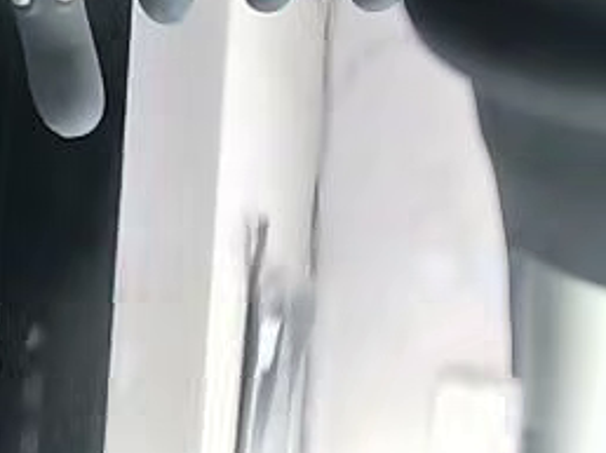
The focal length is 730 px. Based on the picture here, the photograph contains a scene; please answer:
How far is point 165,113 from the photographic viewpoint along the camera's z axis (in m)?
0.282

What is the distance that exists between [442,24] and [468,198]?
756mm

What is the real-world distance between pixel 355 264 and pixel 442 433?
208mm

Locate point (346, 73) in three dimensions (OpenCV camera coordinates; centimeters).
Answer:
(4.9, -17.9, 82.4)

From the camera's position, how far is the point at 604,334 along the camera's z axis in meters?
0.124

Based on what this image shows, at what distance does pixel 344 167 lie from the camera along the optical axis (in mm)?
837

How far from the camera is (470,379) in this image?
0.827 m

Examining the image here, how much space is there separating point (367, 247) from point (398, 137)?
0.132 m

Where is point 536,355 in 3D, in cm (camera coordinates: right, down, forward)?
(4.3, 2.4, 14.0)

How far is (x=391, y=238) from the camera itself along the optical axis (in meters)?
0.840

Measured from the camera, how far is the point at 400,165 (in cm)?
82.9

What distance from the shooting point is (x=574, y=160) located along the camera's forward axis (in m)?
0.097

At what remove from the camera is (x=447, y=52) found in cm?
8.9

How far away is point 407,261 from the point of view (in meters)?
0.840

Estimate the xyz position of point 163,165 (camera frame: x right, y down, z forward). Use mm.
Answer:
(-56, -25, 285)
